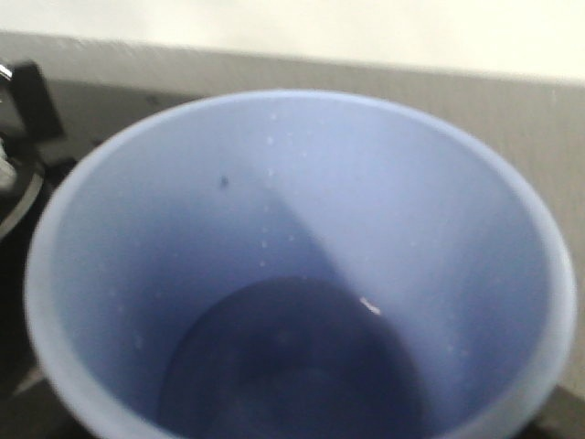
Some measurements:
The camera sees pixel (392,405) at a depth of 11 cm.
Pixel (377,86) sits 39 cm from the camera.
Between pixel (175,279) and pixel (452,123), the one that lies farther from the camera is pixel (452,123).
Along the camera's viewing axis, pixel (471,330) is 9 cm out.
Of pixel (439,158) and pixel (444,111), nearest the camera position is pixel (439,158).
